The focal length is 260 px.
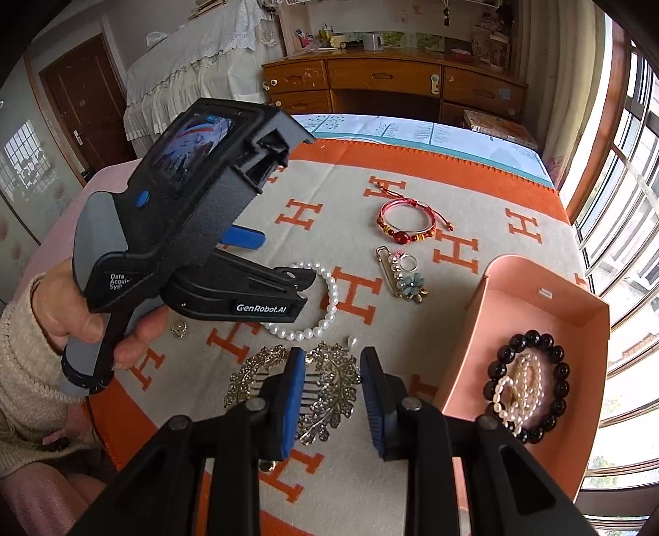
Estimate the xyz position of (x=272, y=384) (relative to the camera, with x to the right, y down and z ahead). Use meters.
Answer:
(-0.021, 0.043, 0.088)

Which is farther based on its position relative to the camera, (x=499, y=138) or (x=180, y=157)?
(x=499, y=138)

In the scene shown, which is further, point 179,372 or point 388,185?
point 388,185

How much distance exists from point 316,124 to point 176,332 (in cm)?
44.1

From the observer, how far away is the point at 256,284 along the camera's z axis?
142mm

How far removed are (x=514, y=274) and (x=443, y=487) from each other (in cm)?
18.6

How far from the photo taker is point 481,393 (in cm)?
14.6

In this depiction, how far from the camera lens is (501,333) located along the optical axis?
0.17 m

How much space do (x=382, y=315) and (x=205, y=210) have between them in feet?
0.50

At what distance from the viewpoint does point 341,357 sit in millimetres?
120

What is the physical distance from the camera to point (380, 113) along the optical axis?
1.12m

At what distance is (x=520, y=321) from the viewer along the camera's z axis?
0.559ft

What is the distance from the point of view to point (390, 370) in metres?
0.17

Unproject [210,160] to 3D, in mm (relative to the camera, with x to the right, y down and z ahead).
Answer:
(-48, -45, 92)

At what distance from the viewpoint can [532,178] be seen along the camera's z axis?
0.29m

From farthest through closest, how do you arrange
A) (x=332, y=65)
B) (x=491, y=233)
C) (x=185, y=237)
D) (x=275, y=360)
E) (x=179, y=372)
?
(x=332, y=65) > (x=491, y=233) > (x=179, y=372) > (x=275, y=360) > (x=185, y=237)

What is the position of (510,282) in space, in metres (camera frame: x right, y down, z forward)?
(0.150, 0.009, 0.176)

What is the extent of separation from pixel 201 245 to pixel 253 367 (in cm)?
6.7

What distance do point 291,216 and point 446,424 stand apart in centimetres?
26.4

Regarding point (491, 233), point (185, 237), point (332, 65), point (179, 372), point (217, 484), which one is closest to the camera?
point (217, 484)

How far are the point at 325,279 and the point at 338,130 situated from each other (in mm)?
322

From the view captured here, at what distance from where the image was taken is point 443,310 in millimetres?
196

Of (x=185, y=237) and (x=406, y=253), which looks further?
(x=406, y=253)
